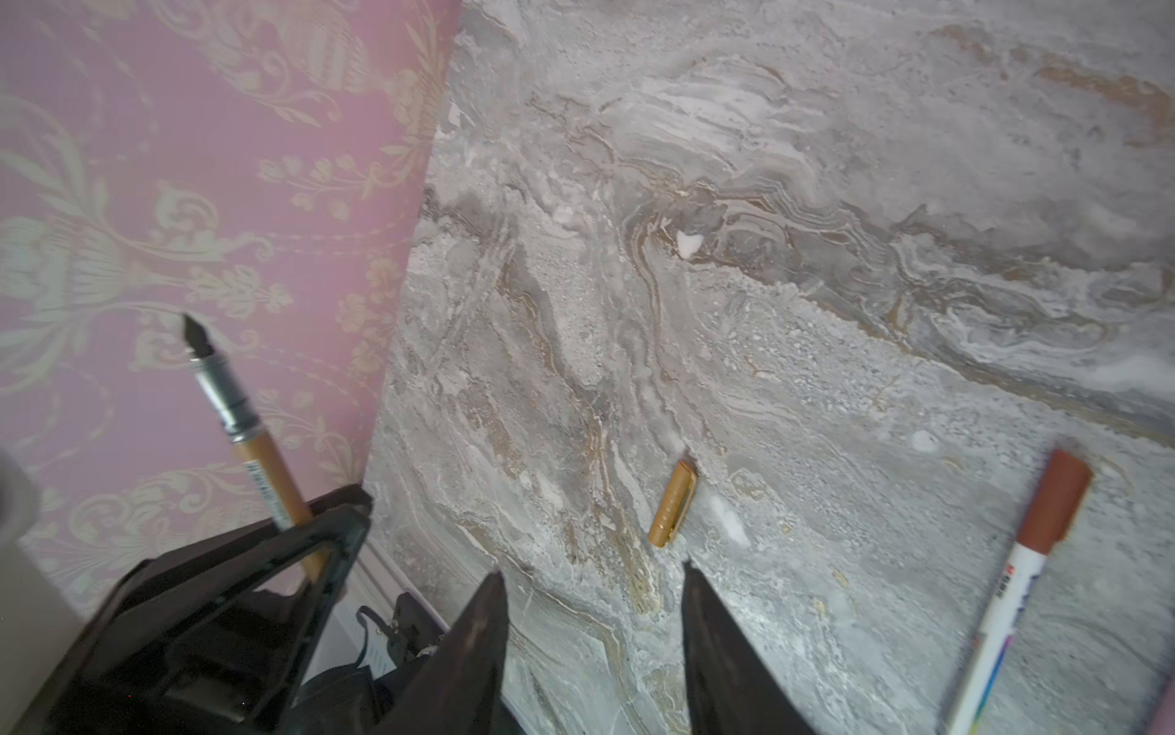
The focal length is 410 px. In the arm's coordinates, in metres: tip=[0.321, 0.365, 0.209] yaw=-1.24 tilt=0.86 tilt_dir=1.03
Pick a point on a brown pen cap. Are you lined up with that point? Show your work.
Brown pen cap: at (1062, 486)
Going straight down, the gripper lands at: (780, 490)
Error right in the image ≈ 0.116 m
Error up in the image ≈ 0.011 m
Image right, in the arm's axes = (cos(yaw), sin(yaw)) = (cos(-1.24), sin(-1.24)) = (0.325, -0.946)
Image up, in the arm's axes = (-sin(yaw), cos(yaw)) = (0.946, 0.325)
Move = error right × image right + error up × image up = 0.116 × (0.325, -0.946) + 0.011 × (0.946, 0.325) = (0.048, -0.106) m
Target = tip + move = (0.321, 0.365) + (0.048, -0.106) = (0.369, 0.259) m
Distance to move = √(0.048² + (-0.106)²) = 0.116 m
Lined up (within 0.02 m)? 0.116 ≥ 0.02, so no
